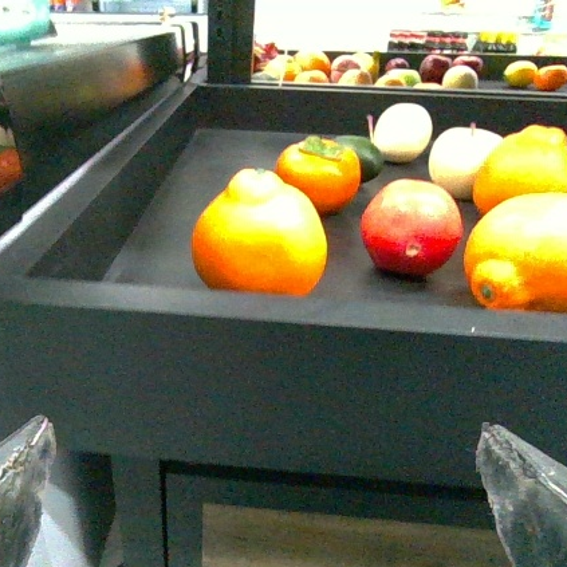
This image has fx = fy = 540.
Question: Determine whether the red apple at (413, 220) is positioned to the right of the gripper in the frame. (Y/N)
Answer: Y.

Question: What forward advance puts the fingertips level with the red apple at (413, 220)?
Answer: 284 mm in the pointing direction.

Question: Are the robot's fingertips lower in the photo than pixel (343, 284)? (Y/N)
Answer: Y.

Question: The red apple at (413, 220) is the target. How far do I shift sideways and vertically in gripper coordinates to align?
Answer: Move 129 mm right and 53 mm down.

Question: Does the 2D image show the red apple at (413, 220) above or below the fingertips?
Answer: In the 2D image, the red apple at (413, 220) is above the fingertips.

